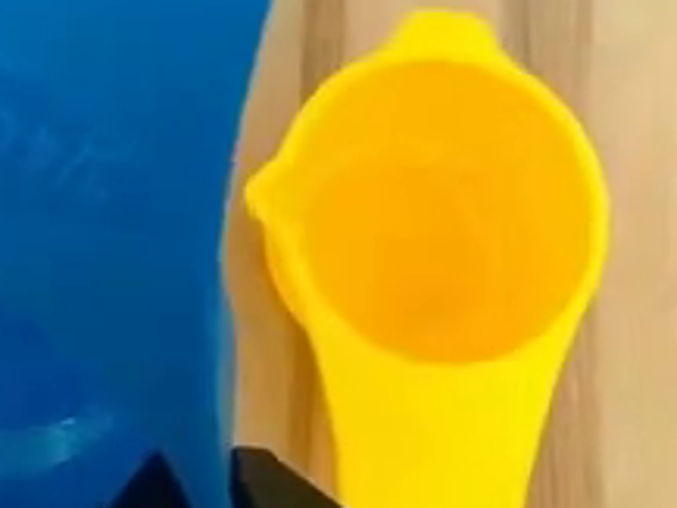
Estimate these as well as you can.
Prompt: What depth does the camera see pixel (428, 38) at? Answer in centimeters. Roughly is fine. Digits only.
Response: 21

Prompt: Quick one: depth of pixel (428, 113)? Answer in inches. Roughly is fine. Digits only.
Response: 9

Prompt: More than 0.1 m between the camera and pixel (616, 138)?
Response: Yes.

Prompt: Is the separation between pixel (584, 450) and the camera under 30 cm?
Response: Yes.

